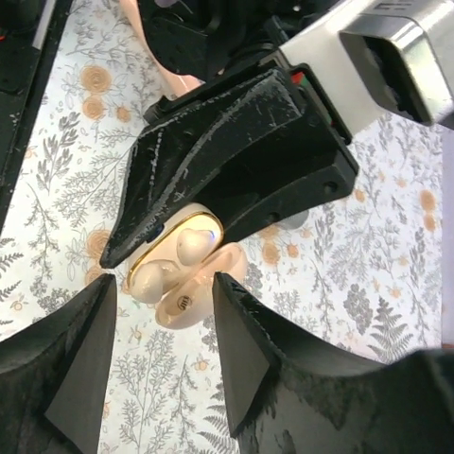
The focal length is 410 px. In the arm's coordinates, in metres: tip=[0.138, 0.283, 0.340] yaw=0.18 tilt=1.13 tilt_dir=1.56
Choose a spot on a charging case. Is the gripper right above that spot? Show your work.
Charging case: at (183, 306)
Spot straight below the gripper: (132, 289)
Gap right in the image ≈ 0.023 m
Gap up in the image ≈ -0.007 m
Image right, in the arm's axes = (cos(yaw), sin(yaw)) = (cos(0.18), sin(0.18)) = (0.984, 0.179)
Image up, in the arm's axes = (-sin(yaw), cos(yaw)) = (-0.179, 0.984)
Move = gap right · image right + gap up · image up = 0.023 · (0.984, 0.179) + (-0.007) · (-0.179, 0.984) = (0.024, -0.003) m
Goal = tip + move = (0.138, 0.283) + (0.024, -0.003) = (0.162, 0.280) m
Distance to move = √(0.024² + (-0.003)²) = 0.024 m
Lined up (within 0.02 m)? 0.024 ≥ 0.02, so no
